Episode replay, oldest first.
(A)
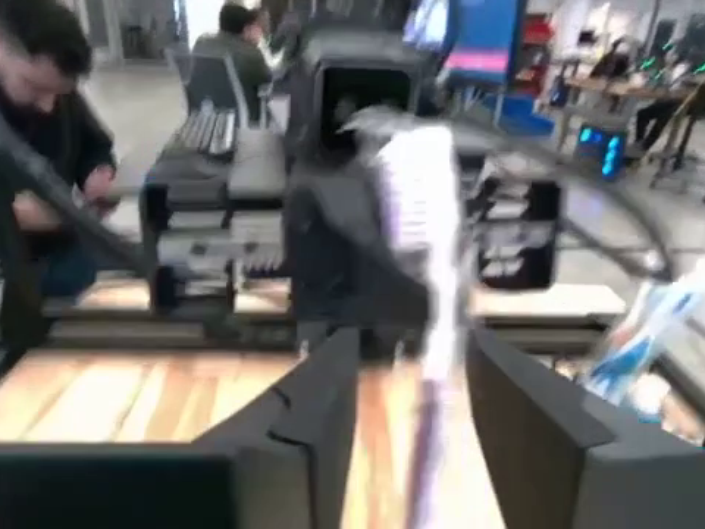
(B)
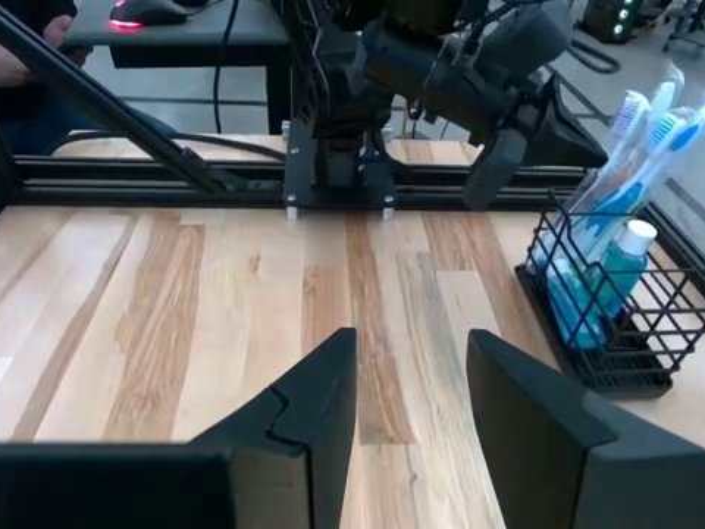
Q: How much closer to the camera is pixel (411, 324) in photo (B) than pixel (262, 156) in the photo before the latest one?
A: 24.4 in
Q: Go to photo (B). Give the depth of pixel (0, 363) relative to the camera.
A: About 14.5 in
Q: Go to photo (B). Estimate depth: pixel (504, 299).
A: About 17.8 in
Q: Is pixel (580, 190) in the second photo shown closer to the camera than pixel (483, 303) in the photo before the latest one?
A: Yes
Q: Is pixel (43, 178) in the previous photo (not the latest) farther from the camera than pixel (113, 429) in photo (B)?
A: Yes
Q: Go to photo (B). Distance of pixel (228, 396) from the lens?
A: About 14.1 in
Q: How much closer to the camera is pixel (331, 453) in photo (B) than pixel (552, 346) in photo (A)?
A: 19.7 in
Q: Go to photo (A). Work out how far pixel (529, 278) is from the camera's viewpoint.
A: About 9.2 in
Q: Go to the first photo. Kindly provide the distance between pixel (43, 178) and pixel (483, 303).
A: About 21.0 in
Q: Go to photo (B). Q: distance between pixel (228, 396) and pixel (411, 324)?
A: About 6.5 in
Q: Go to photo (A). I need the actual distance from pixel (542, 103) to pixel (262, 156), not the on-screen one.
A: About 183.8 in
